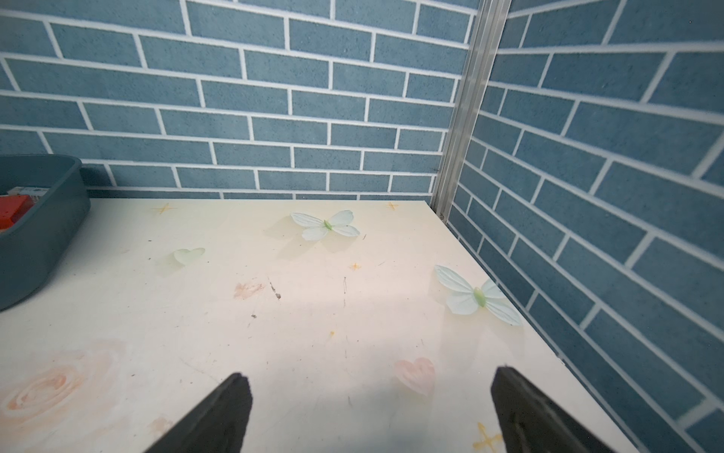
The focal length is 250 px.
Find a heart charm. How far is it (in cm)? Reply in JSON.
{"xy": [416, 375], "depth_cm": 22.7}
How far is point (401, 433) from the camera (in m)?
0.188
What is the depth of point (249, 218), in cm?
40.6
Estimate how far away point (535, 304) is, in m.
0.350
